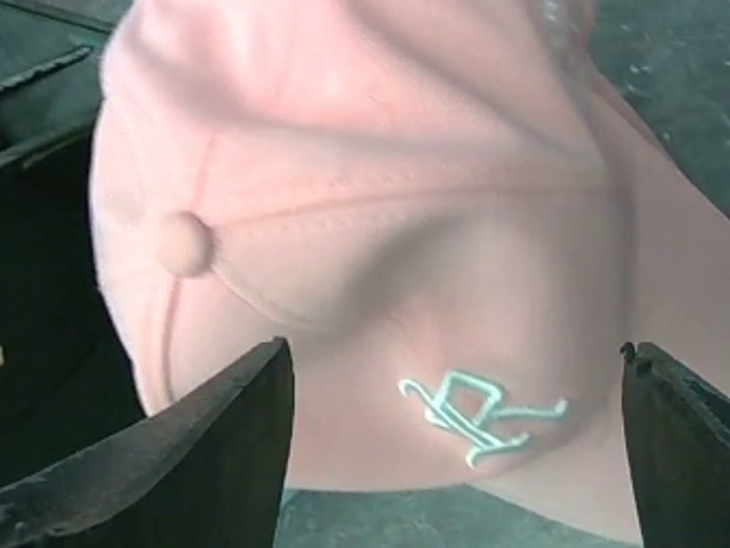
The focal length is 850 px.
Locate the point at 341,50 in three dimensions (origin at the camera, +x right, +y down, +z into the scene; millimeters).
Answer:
(-5, -51, 197)

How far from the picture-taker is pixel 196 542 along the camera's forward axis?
0.10 meters

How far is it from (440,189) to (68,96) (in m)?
0.18

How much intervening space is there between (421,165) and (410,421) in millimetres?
98

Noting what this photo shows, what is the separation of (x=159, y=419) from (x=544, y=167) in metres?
0.12

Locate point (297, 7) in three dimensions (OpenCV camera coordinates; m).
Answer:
(-0.015, -0.063, 0.202)

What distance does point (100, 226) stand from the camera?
0.753ft

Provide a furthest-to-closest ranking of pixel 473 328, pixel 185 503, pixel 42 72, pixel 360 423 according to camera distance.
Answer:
1. pixel 42 72
2. pixel 360 423
3. pixel 473 328
4. pixel 185 503

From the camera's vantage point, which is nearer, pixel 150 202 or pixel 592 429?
pixel 150 202

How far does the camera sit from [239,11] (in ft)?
0.69

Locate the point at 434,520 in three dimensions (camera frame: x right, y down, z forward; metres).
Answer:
(0.034, 0.120, 0.409)

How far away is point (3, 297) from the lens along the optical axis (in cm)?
41.0

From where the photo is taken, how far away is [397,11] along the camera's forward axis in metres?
0.20

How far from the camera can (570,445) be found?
0.27m

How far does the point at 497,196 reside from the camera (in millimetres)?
191

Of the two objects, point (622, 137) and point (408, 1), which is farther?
point (622, 137)

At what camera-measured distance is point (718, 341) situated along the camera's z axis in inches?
10.46

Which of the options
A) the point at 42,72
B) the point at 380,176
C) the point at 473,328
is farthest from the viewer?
the point at 42,72

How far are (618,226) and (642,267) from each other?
31mm

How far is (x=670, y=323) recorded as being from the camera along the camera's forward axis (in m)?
0.26

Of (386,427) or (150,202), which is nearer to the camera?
(150,202)

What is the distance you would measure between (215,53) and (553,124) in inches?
3.29

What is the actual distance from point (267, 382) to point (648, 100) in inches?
13.14
